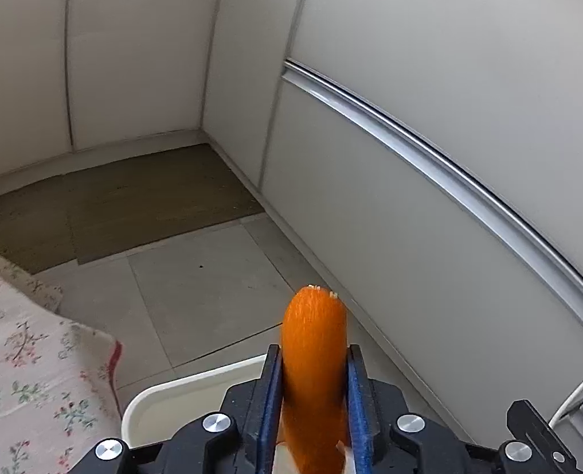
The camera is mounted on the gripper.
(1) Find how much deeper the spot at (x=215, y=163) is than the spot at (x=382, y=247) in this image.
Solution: 511mm
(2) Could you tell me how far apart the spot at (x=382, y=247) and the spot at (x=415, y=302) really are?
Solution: 101mm
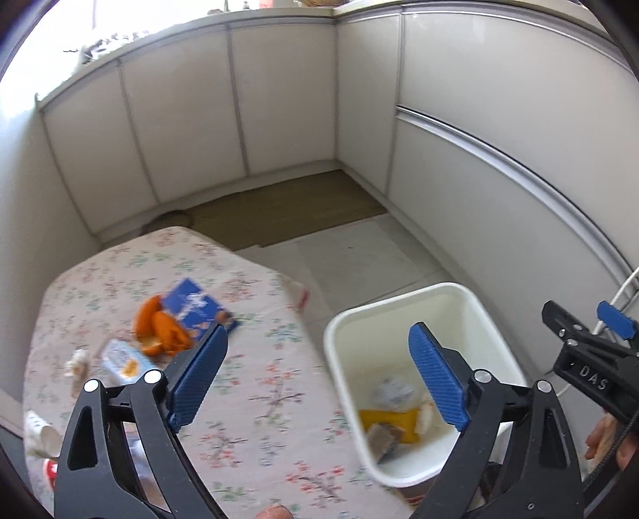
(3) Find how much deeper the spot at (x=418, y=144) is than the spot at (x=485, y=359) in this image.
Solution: 291mm
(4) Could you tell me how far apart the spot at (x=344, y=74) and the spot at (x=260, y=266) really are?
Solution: 817mm
